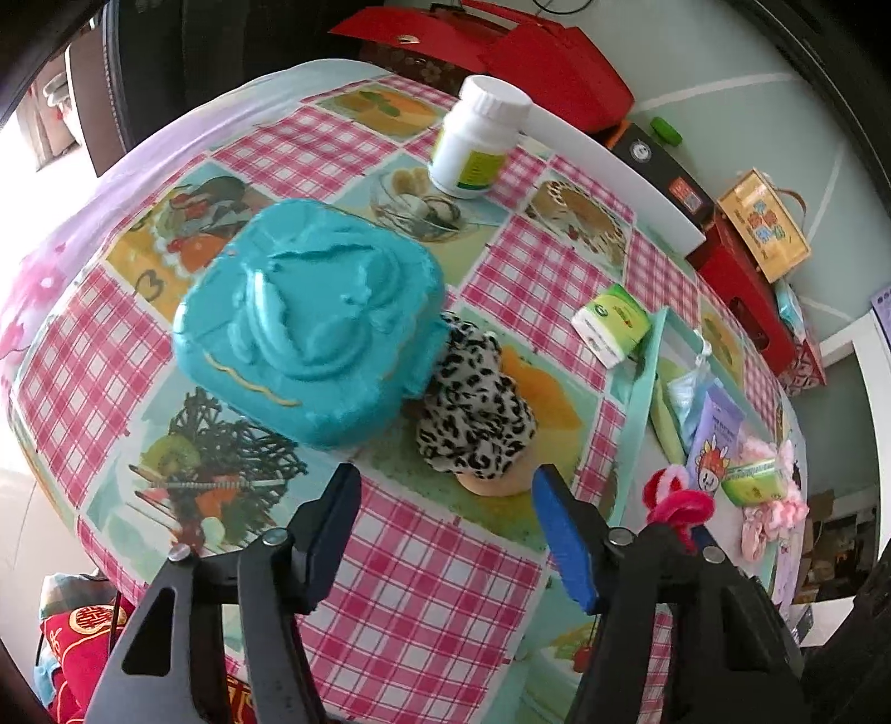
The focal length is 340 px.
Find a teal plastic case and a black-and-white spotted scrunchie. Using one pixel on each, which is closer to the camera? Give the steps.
Teal plastic case: pixel (311, 325), depth: about 9.0 cm
Black-and-white spotted scrunchie: pixel (474, 426), depth: about 15.0 cm
Depths: 9.0 < 15.0
Closer: teal plastic case
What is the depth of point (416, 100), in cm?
30.0
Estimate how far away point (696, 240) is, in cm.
37.0
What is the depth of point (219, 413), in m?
0.150
